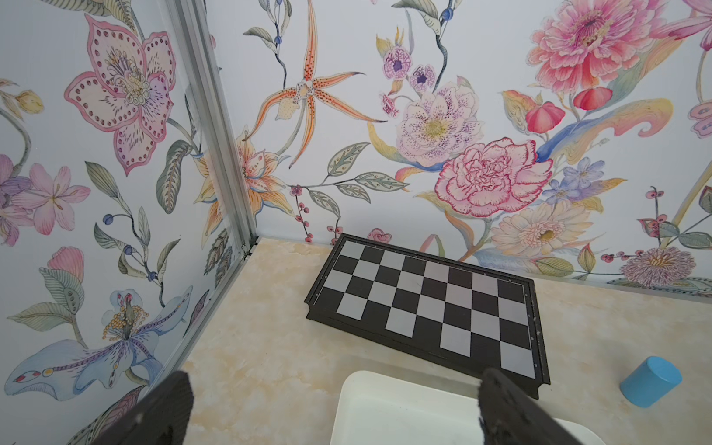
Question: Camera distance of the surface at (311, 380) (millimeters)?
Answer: I'd say 381 mm.

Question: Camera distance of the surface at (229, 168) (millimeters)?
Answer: I'd say 510 mm.

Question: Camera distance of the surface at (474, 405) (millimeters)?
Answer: I'd say 341 mm.

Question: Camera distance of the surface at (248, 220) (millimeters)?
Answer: I'd say 588 mm.

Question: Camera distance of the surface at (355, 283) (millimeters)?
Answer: I'd say 456 mm.

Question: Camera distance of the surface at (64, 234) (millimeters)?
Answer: I'd say 277 mm.

